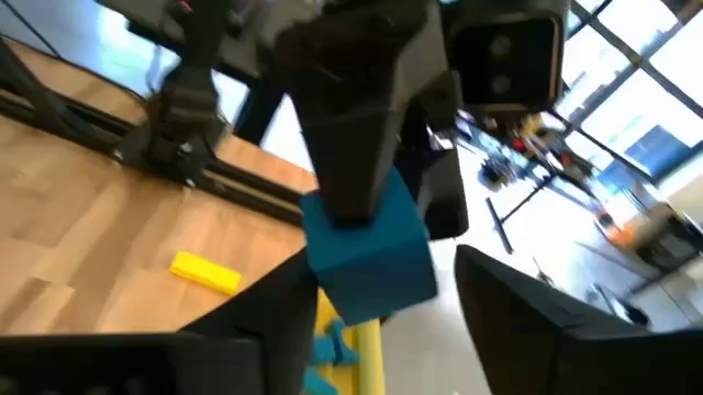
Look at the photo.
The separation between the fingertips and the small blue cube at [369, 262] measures 0.020 meters.
